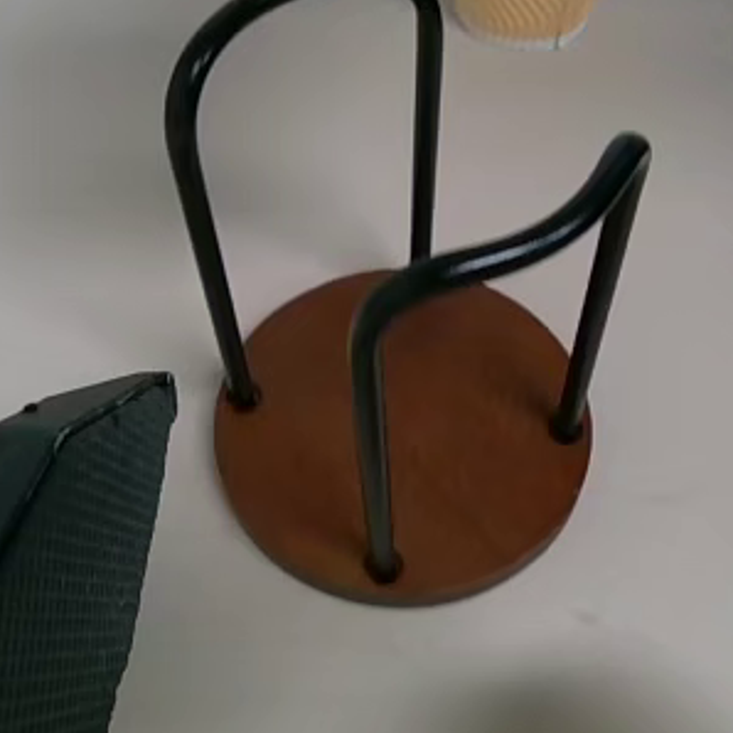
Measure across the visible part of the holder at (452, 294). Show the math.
Actual span ≈ 9.3 cm
Edges: (192, 242), (604, 325)
Apparent span = √((604 - 192)² + (325 - 242)²) = 420 px
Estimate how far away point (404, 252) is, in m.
0.309
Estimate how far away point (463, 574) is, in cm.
24.2
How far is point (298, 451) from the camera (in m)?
0.262
